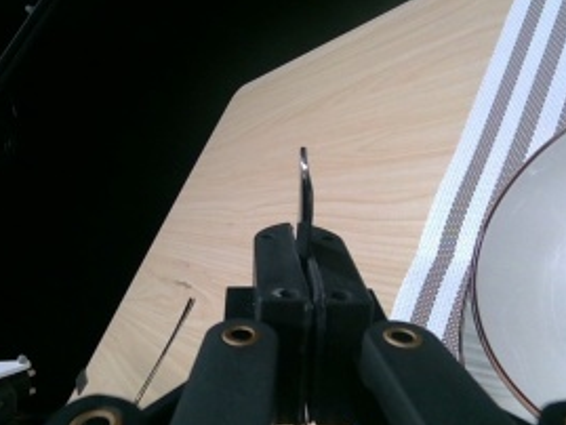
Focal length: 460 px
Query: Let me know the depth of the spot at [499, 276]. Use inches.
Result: 6.3 inches
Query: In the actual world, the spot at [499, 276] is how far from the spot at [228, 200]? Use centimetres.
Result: 41.9 centimetres
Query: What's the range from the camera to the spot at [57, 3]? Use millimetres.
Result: 1116 millimetres
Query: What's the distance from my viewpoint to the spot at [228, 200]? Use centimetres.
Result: 55.3 centimetres
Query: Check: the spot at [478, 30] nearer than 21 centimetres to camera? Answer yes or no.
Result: no
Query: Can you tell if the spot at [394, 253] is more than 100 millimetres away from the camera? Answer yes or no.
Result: yes
